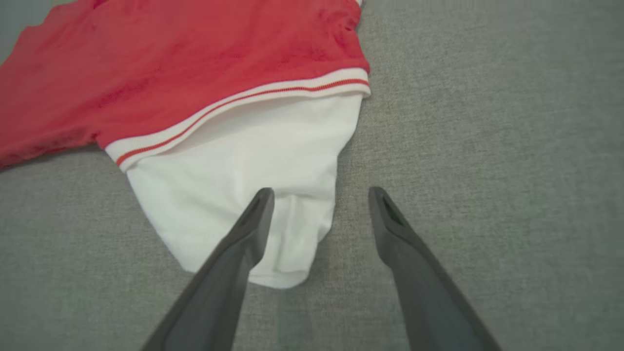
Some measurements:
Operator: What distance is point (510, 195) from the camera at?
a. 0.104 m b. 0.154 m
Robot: a
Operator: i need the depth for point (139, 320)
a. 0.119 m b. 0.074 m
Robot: a
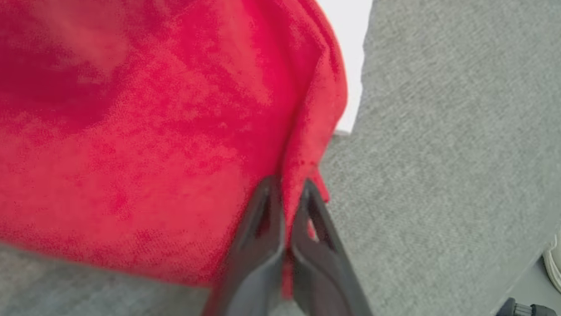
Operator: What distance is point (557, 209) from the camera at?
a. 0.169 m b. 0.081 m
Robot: a
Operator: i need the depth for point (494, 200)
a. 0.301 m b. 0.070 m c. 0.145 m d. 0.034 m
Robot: c
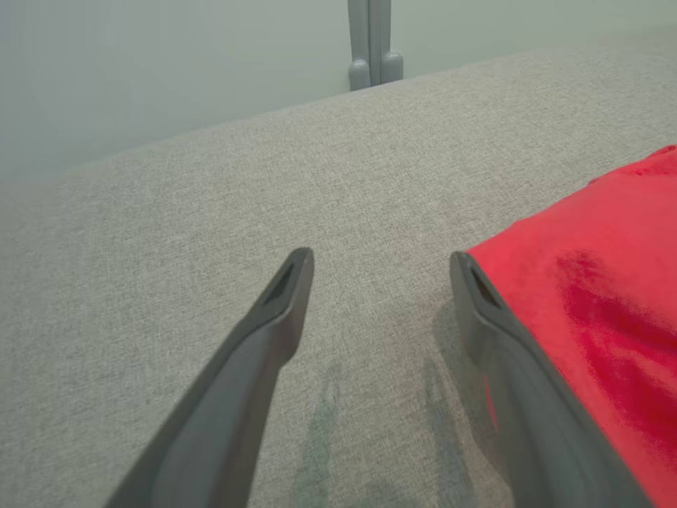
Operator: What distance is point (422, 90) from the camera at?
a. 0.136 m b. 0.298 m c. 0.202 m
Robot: b
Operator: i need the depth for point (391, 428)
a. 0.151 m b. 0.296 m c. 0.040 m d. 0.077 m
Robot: a
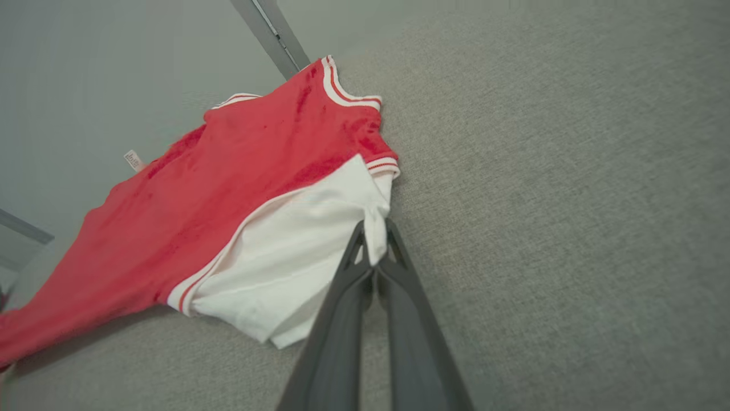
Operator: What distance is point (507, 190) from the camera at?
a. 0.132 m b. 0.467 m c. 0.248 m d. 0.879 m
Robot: a
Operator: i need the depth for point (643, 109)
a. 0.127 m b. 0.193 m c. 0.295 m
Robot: a
